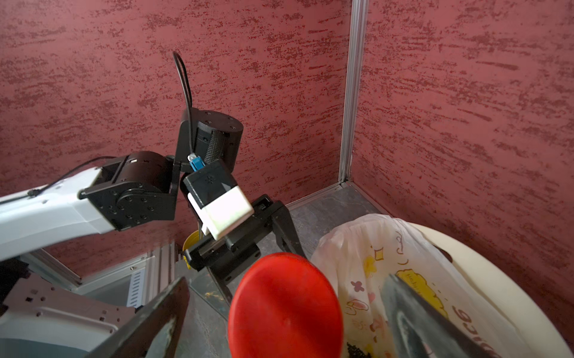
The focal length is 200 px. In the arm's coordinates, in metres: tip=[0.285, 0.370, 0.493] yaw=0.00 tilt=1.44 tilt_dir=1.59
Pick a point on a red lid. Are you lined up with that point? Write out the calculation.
Red lid: at (285, 316)
Going straight down, the gripper lands at: (289, 315)
Gap right in the picture ≈ -0.002 m
Gap up in the picture ≈ 0.000 m
Picture right, in the arm's axes = (cos(yaw), sin(yaw)) = (cos(0.00), sin(0.00)) = (1.000, 0.000)
Picture up, in the arm's axes = (-sin(yaw), cos(yaw)) = (0.000, 1.000)
Move = gap right · picture right + gap up · picture up = -0.002 · (1.000, 0.000) + 0.000 · (0.000, 1.000) = (-0.002, 0.000) m
New position = tip + move = (0.285, 0.370) + (-0.002, 0.000) = (0.283, 0.370) m
Length of the move = √((-0.002)² + 0.000²) = 0.002 m
Lined up (within 0.02 m)? 0.002 < 0.02, so yes
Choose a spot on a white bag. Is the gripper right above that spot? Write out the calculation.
White bag: at (375, 246)
Going straight down, the gripper lands at: (289, 315)
Gap right in the picture ≈ 0.130 m
Gap up in the picture ≈ 0.164 m
Picture right, in the arm's axes = (cos(yaw), sin(yaw)) = (cos(0.00), sin(0.00)) = (1.000, 0.000)
Picture up, in the arm's axes = (-sin(yaw), cos(yaw)) = (0.000, 1.000)
Move = gap right · picture right + gap up · picture up = 0.130 · (1.000, 0.000) + 0.164 · (0.000, 1.000) = (0.130, 0.164) m
New position = tip + move = (0.285, 0.370) + (0.130, 0.164) = (0.415, 0.534) m
Length of the move = √(0.130² + 0.164²) = 0.209 m
Lined up (within 0.02 m)? 0.209 ≥ 0.02, so no
